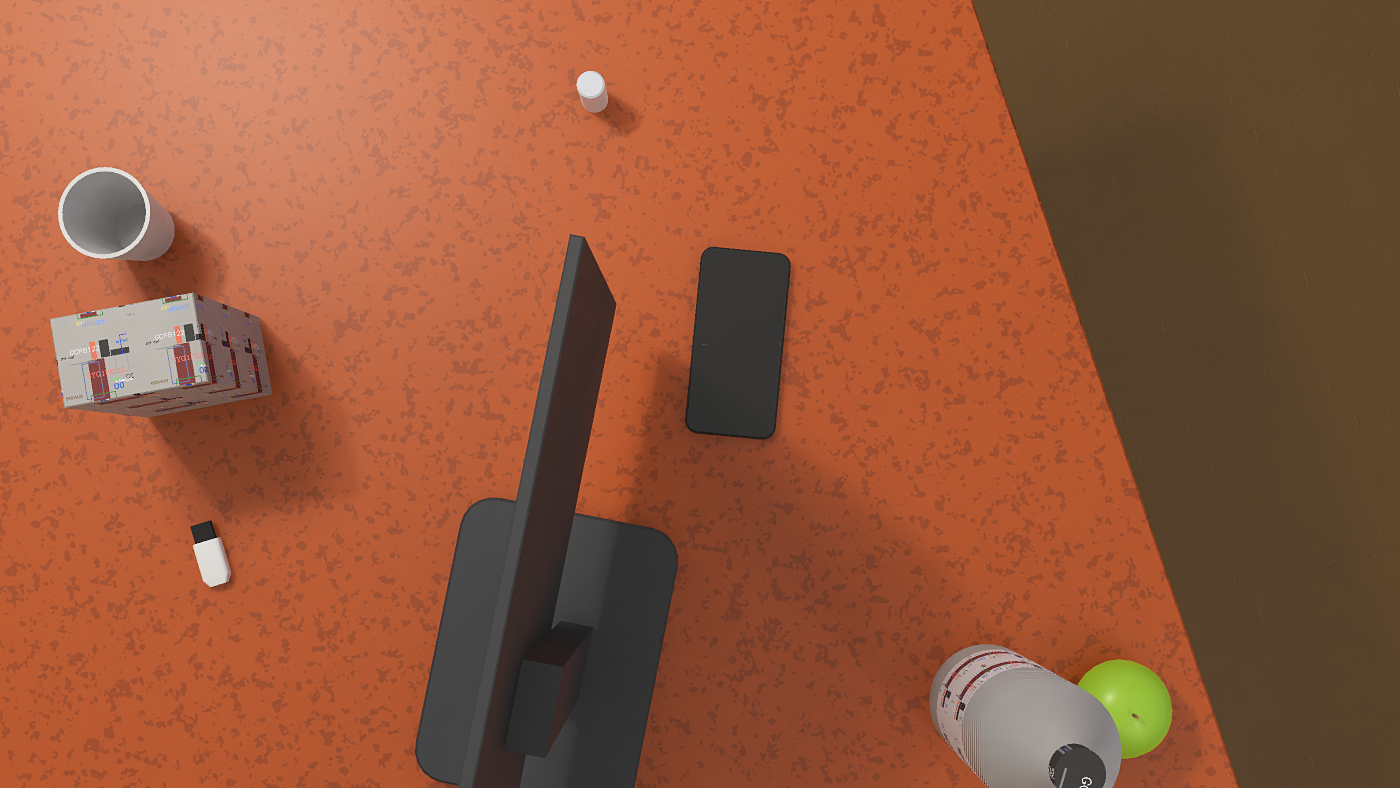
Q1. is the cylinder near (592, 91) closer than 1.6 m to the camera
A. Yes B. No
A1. A

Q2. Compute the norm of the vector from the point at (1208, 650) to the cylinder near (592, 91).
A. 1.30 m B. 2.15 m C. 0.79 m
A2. A

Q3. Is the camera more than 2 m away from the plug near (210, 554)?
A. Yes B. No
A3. B

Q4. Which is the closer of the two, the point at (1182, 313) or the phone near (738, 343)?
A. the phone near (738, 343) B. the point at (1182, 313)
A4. A

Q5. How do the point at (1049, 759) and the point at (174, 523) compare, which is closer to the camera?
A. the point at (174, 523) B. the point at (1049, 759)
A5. B

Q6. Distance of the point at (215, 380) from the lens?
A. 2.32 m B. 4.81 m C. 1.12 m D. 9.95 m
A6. C

